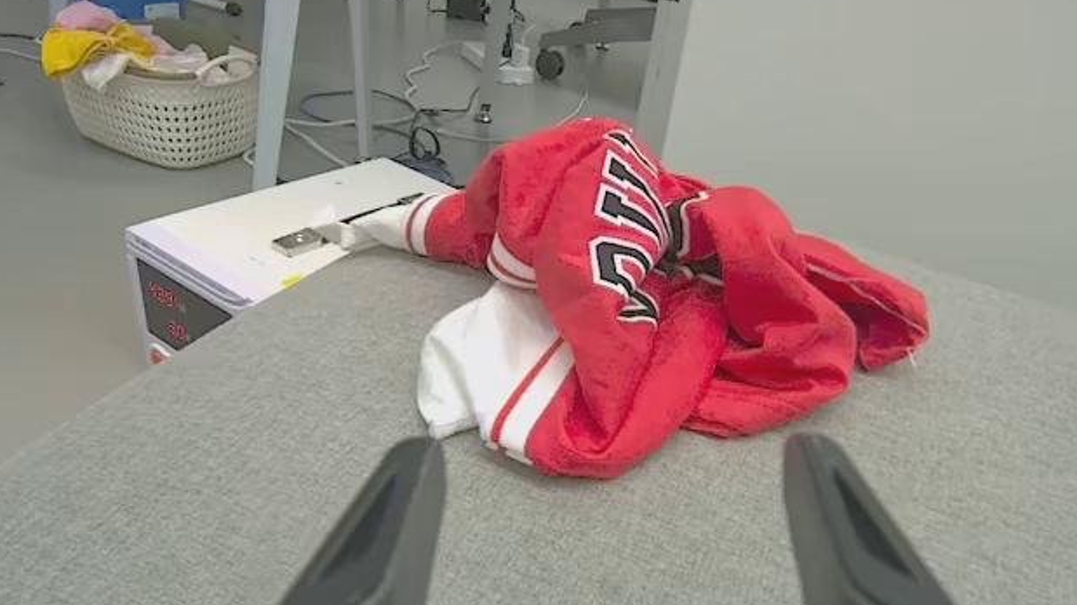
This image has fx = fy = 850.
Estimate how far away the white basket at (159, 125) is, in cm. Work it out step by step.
True size ≈ 12.4 cm
Edges: (159, 164), (161, 79)
Size in pixels = √((161 - 159)² + (164 - 79)²) = 85 px
Distance from the camera = focal length · true size / size in pixels = 850 · 12.4 / 85 = 124.0 cm
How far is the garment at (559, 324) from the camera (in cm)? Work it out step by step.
True size ≈ 15.3 cm
Edges: (417, 394), (783, 215)
Size in pixels = √((783 - 417)² + (394 - 215)²) = 407 px
Distance from the camera = focal length · true size / size in pixels = 850 · 15.3 / 407 = 32.0 cm
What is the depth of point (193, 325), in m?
0.80
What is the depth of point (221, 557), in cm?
25.7
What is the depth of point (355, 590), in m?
0.08
